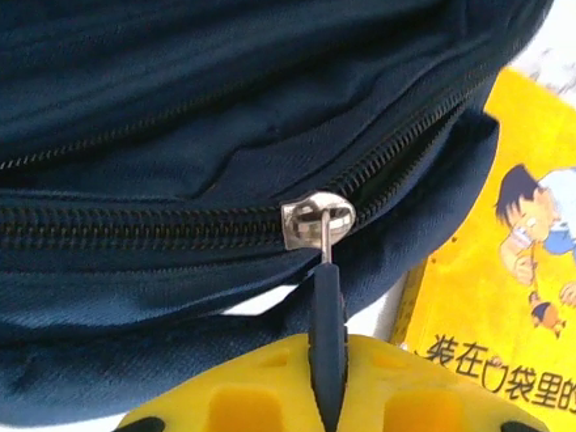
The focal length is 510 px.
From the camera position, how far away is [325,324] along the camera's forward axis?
0.253 feet

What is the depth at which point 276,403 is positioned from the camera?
2.78 inches

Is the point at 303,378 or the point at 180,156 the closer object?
the point at 303,378

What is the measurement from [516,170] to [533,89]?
0.05 meters

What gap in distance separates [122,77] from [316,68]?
0.202ft

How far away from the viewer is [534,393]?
8.67 inches

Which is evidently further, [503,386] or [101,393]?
[503,386]

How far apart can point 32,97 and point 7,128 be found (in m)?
0.01

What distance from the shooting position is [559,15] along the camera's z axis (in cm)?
30.6

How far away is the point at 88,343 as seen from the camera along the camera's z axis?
0.12 metres

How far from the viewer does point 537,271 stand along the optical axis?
23.6 centimetres

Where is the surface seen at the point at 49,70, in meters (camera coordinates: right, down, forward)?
(-0.064, -0.040, 0.142)

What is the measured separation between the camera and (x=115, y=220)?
0.334 feet

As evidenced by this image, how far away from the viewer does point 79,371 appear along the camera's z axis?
0.12 m

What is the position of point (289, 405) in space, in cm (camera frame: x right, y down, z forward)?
(0.0, 2.5, 6.9)

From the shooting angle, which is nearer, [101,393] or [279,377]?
[279,377]

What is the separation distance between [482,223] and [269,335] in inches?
5.63

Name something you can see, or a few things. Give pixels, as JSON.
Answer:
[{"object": "silver slider", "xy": [318, 221]}]
